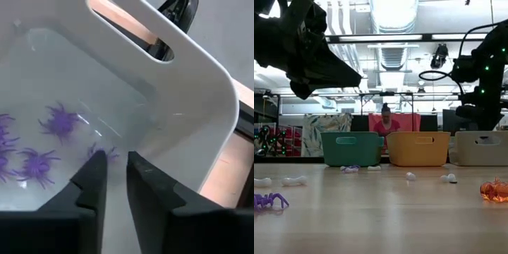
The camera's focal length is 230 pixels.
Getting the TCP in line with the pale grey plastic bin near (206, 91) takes 0.048 meters to the right and 0.029 meters up.
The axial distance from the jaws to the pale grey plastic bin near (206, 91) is 0.027 meters.
